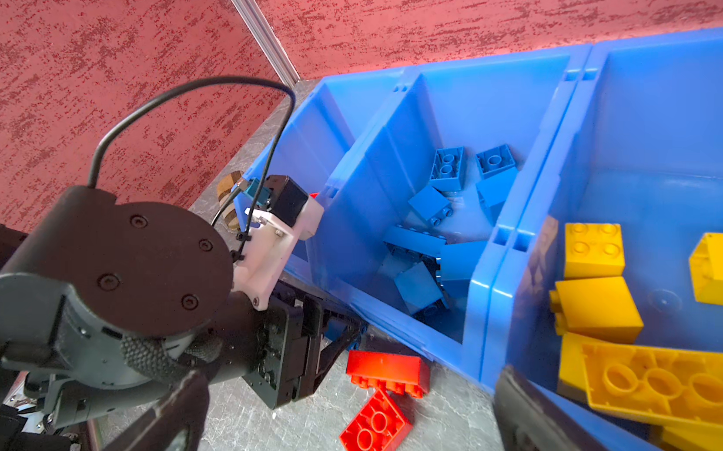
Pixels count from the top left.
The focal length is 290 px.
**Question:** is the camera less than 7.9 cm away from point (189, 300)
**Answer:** No

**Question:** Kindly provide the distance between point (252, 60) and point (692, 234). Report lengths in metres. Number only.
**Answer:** 0.829

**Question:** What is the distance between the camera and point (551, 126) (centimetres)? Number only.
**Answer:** 20.2

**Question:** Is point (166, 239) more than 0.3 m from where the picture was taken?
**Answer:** No

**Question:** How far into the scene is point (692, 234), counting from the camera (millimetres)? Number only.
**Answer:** 230

